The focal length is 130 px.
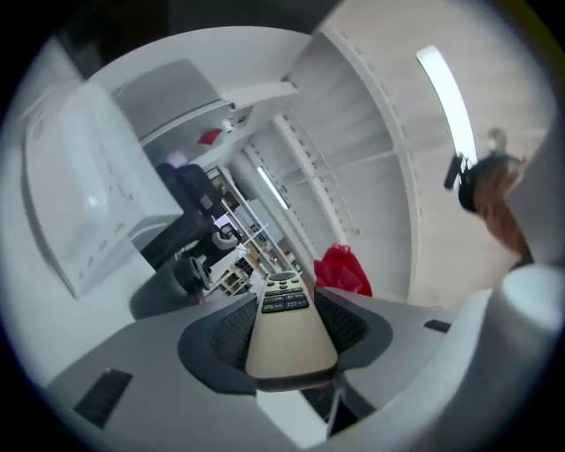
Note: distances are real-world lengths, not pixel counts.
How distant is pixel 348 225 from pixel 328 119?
6.534 ft

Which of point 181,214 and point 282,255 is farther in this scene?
point 282,255

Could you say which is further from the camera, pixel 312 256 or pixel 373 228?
pixel 312 256

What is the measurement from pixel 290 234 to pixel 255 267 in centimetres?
151.0

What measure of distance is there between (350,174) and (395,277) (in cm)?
249.9

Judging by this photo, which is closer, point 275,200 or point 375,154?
point 375,154

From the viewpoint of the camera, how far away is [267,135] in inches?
98.51

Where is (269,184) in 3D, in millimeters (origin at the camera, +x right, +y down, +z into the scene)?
(-309, -860, 2816)

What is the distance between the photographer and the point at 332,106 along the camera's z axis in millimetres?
1306

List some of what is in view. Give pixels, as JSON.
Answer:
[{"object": "remote control", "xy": [289, 334]}]

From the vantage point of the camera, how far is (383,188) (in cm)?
158.4

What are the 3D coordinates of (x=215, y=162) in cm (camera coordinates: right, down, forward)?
(-161.9, -144.4, 280.0)

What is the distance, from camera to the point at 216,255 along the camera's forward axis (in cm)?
150.1

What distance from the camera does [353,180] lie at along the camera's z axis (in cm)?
189.0

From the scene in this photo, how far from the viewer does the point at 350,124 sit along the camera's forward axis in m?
1.333

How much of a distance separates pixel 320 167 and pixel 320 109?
945 mm

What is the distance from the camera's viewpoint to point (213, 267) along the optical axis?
1.436m

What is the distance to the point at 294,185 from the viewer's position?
121.58 inches
